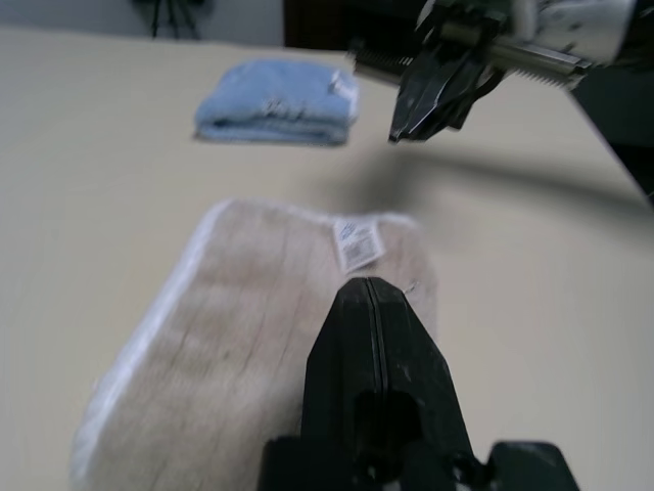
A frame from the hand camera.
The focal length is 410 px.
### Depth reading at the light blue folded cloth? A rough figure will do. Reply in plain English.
Looks like 390 millimeters.

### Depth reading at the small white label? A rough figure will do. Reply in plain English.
Looks like 222 millimeters.

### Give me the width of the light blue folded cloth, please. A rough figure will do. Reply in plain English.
Just about 153 millimeters.

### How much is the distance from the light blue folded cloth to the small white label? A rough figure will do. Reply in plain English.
Roughly 230 millimeters.

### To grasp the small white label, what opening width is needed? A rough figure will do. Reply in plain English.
Around 25 millimeters, I'd say.

